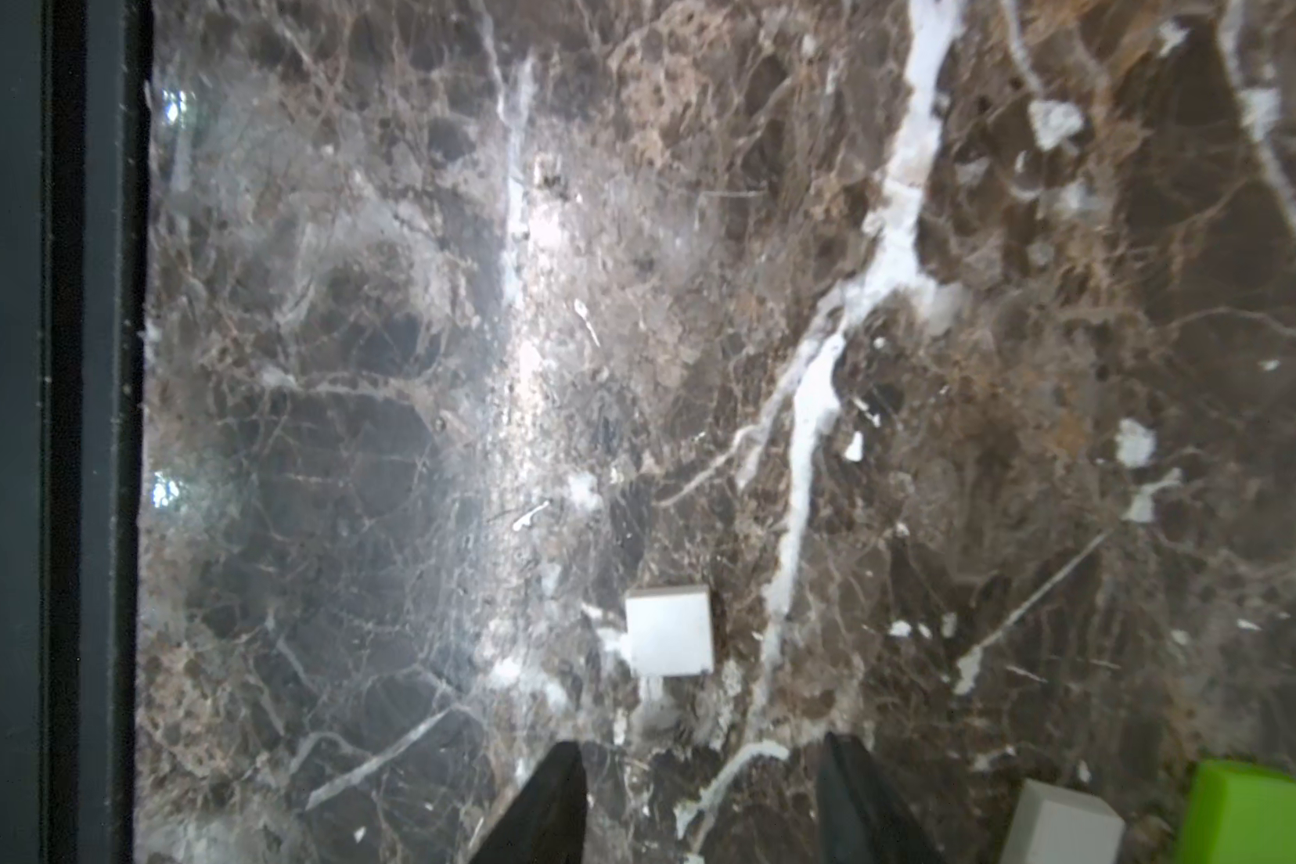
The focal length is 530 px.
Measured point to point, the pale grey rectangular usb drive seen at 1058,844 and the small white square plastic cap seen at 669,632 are 9.3 centimetres apart.
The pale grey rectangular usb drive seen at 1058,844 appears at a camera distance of 11.2 centimetres.
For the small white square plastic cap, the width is 1.7 centimetres.
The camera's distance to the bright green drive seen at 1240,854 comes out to 10.9 centimetres.
